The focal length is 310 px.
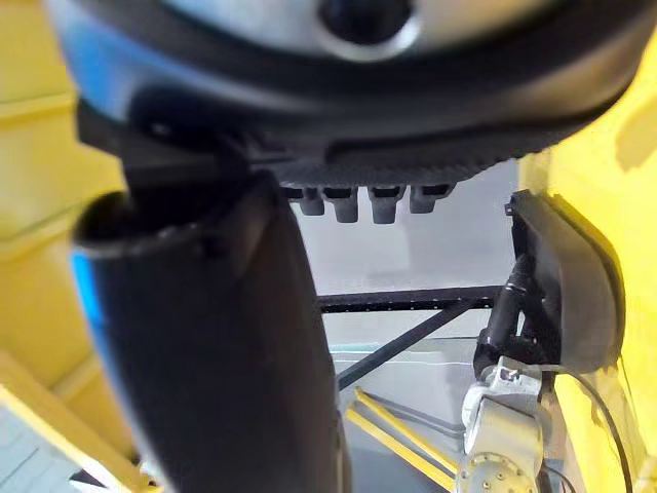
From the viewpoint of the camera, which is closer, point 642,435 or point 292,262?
point 292,262

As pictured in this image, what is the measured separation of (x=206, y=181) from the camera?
5.6 centimetres

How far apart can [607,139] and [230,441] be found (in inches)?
11.69

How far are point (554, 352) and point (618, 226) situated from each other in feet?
0.366

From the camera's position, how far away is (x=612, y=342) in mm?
223

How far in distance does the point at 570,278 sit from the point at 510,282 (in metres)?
0.092

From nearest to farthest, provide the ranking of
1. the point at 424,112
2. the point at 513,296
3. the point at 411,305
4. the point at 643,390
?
the point at 424,112, the point at 643,390, the point at 513,296, the point at 411,305

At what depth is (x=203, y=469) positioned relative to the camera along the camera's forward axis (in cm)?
5.4

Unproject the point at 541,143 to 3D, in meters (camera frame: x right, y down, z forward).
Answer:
(0.043, -0.023, 0.065)

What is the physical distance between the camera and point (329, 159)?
0.218ft

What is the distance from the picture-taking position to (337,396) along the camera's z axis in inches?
3.28

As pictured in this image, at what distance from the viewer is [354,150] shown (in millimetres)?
64

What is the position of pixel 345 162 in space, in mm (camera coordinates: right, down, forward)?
(2, -20, 69)

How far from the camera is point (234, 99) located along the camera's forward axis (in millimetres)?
51

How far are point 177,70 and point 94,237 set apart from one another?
2.9 cm

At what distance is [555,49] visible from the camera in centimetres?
5.0

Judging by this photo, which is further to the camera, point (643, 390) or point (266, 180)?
point (643, 390)

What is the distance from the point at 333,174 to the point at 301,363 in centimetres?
4.4

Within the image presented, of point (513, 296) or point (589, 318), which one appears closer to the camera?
point (589, 318)

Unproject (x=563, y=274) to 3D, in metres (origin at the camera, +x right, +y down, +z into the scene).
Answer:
(0.169, 0.017, 0.232)

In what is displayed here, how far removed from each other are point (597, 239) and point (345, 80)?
28.4 centimetres

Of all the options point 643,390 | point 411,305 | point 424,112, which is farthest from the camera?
point 411,305

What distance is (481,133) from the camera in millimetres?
60
